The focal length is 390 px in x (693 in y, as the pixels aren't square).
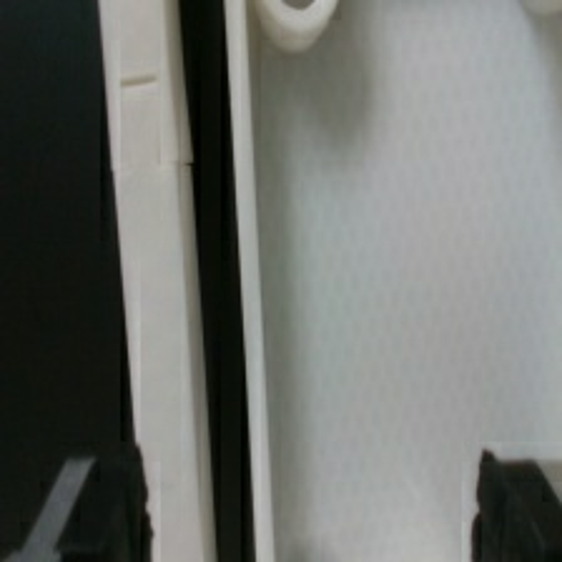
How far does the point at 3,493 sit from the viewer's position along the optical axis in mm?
167

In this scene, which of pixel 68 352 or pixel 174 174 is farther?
pixel 68 352

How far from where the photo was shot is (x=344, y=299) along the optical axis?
0.547 feet

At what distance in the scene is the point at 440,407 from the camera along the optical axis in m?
0.173

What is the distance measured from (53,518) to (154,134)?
0.081 metres

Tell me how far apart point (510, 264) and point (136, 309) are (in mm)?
151

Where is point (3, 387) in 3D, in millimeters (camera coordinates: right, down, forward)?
(-116, 26, 164)

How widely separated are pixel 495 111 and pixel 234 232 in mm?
111

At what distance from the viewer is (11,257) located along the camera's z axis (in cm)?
16.0

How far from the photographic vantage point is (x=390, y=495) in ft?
0.572

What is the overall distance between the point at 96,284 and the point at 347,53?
0.376ft

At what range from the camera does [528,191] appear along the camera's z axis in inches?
6.59

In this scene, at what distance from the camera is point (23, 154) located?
15.7cm

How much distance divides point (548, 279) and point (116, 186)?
0.174 m

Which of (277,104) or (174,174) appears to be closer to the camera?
(174,174)

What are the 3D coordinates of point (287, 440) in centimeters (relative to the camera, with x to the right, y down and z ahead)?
(0.1, 4.0, 17.0)

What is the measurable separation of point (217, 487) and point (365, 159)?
0.101m

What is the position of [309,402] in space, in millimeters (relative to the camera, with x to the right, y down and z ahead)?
(11, 30, 169)

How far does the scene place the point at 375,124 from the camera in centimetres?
16.2

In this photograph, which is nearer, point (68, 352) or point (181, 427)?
point (181, 427)

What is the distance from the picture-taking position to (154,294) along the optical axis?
0.136 meters
